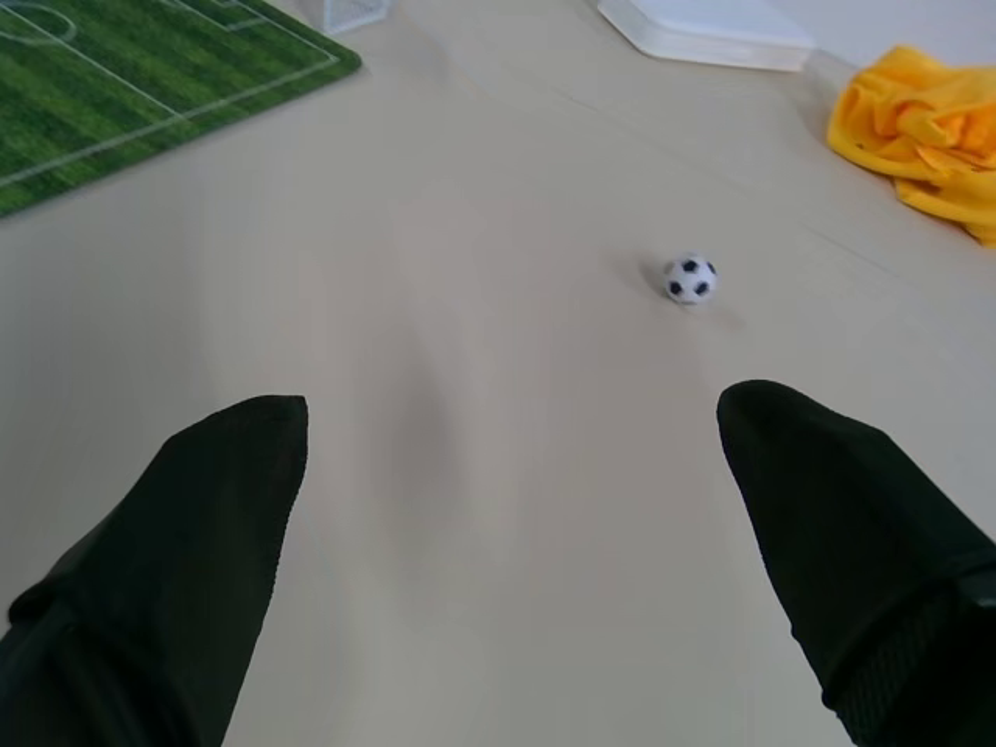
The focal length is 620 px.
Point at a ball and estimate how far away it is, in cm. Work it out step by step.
Location: (688, 279)
Endpoints: (660, 280), (716, 280)
Span in pixels = 716 - 660 = 56 px
True span ~ 2.4 cm
Distance from the camera = focal length * true span / span in pixels = 620 * 2.4 / 56 = 26.6 cm
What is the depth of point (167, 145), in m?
0.261
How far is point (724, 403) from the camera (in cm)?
10.1
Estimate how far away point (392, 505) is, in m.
0.178
